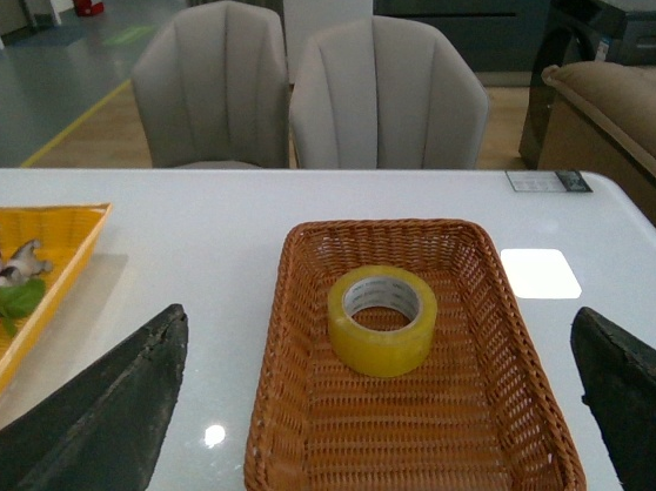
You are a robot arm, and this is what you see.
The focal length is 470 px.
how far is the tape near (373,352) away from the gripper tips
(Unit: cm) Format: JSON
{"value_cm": 36.6}
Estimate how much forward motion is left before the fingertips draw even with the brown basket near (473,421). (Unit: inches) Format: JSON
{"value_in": 7.9}
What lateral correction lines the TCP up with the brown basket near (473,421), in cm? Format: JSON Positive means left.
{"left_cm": -11.3}
